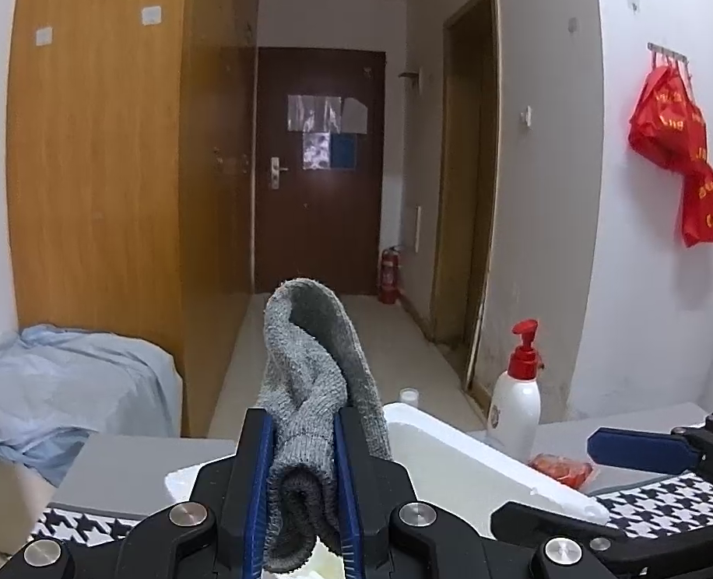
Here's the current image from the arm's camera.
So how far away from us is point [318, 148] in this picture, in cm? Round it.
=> 373 centimetres
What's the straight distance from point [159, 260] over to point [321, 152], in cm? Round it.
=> 264 centimetres
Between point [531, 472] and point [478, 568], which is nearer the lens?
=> Point [478, 568]
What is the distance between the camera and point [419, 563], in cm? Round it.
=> 7 centimetres
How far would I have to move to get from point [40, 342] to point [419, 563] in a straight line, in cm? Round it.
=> 153 centimetres
